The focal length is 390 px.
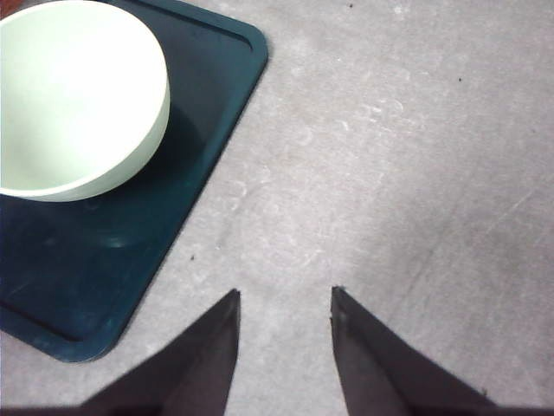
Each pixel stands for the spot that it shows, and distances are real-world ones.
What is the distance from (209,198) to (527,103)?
0.244m

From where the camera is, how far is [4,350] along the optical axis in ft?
0.793

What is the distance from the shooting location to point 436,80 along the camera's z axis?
300 mm

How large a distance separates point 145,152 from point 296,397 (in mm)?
168

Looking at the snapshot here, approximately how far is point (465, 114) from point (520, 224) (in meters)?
0.088

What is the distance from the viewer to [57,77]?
270mm

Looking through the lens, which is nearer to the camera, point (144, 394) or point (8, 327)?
point (144, 394)

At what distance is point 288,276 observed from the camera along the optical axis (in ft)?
0.834

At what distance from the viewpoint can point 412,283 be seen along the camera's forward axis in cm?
25.2

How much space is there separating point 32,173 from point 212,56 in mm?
152

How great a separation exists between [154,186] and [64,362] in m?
0.122

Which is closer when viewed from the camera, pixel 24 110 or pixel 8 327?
pixel 8 327

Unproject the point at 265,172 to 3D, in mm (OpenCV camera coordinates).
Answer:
(-14, -25, 278)

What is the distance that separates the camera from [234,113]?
0.938 feet

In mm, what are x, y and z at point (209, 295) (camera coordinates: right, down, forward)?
(-48, 57, 251)

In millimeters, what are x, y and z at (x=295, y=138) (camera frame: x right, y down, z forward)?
(8, -50, 286)

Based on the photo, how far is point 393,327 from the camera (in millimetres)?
243

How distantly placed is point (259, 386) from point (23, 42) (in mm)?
260

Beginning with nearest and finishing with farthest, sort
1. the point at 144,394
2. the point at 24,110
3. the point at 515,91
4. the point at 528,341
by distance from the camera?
1. the point at 144,394
2. the point at 528,341
3. the point at 24,110
4. the point at 515,91

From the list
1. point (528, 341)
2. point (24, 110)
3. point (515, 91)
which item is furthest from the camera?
point (515, 91)

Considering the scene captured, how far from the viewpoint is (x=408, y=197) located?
270mm

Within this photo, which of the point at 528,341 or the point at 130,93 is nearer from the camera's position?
the point at 528,341

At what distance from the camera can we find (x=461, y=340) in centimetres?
24.0
